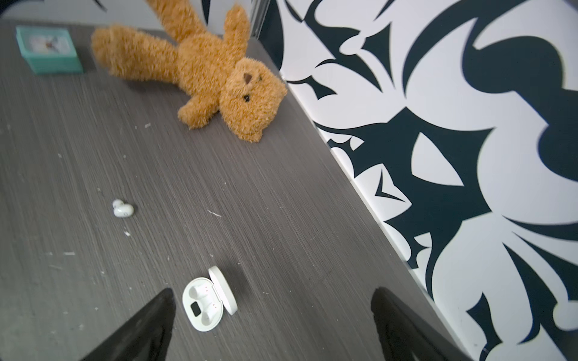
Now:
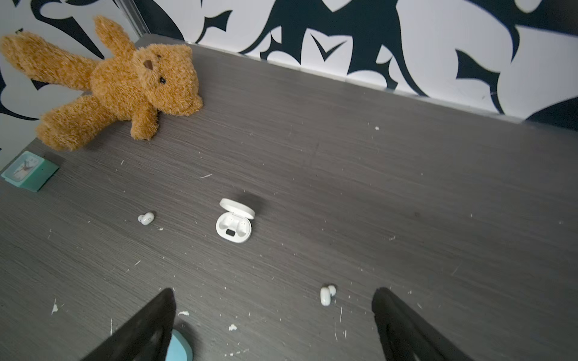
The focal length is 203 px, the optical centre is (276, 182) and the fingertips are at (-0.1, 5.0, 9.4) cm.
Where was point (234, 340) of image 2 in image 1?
out of view
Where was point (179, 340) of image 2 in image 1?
out of view
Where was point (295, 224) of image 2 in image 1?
[262, 349]
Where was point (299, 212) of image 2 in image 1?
[274, 336]
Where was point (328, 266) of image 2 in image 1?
out of view
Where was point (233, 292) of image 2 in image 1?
out of view
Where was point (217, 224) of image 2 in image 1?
[188, 285]
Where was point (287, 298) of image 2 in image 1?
out of view
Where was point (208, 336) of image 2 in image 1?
out of view
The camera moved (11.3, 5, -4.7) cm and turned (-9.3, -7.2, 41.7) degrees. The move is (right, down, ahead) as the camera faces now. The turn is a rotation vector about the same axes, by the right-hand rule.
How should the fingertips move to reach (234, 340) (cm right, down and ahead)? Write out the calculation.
In image 1: out of view, so can't triangulate
Estimated depth ≈ 28.0 cm
Right of the camera ≈ -5.8 cm
Down from the camera ≈ 20.6 cm
Offset = (right, down, depth) - fingertips = (-5.8, 20.6, 28.0) - (-0.1, 5.0, 9.4) = (-5.7, 15.6, 18.6) cm
Between the fingers? no
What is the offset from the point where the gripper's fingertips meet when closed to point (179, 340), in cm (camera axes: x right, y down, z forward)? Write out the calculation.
In image 1: out of view, so can't triangulate
Estimated depth ≈ 26.7 cm
Right of the camera ≈ -12.8 cm
Down from the camera ≈ 19.6 cm
Offset = (right, down, depth) - fingertips = (-12.8, 19.6, 26.7) - (-0.1, 5.0, 9.4) = (-12.7, 14.6, 17.3) cm
Between the fingers? no
